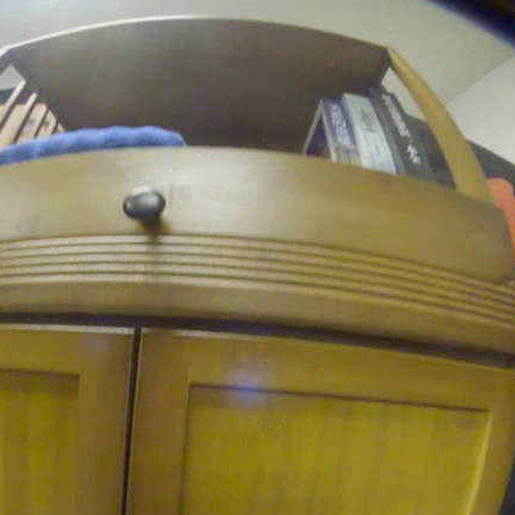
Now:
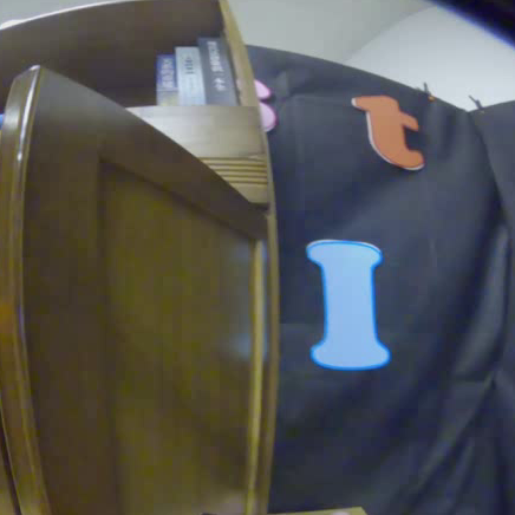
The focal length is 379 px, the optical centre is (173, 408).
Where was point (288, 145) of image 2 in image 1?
hidden
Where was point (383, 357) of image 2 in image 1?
hidden
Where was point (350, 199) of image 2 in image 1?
hidden
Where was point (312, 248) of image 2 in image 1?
hidden
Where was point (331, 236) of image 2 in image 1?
hidden
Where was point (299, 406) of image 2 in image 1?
hidden
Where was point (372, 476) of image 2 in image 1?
out of view
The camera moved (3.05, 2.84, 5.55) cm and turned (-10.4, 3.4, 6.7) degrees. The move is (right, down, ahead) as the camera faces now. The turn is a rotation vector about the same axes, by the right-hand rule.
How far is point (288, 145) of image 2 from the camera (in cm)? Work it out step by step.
In image 1: hidden, so can't triangulate
Estimated depth ≈ 62.2 cm
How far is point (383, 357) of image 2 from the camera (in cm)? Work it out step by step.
In image 1: hidden, so can't triangulate
Estimated depth ≈ 71.5 cm
